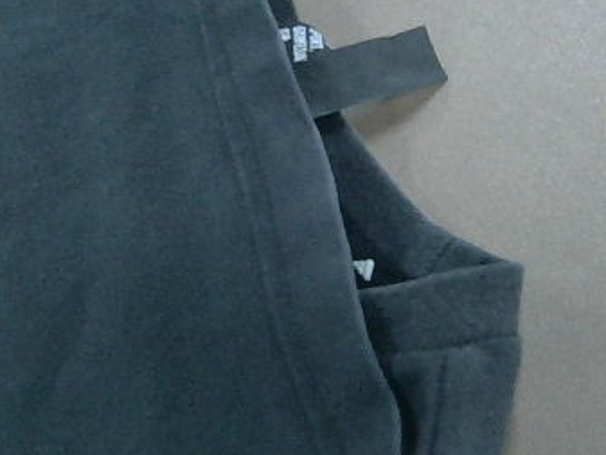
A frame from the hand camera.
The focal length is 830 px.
Q1. From the camera's viewpoint, is the spot at column 232, row 94 closer in than the spot at column 392, row 335?
A1. No.

Q2. From where this photo was taken, how far away is the spot at column 232, row 324, in cm?
A2. The camera is 19.7 centimetres from the spot at column 232, row 324.

Q3. I'm trying to figure out if the spot at column 220, row 20 or the spot at column 146, row 331 is closer to the camera. Which?
A3. The spot at column 146, row 331 is closer.

Q4. Give me the range from the camera to the spot at column 347, row 8. Report lengths in cm.
A4. Estimated at 23.6 centimetres.

Q5. Estimate the distance between the camera and the spot at column 338, row 151. Report lengths in cm.
A5. About 21.3 centimetres from the camera.

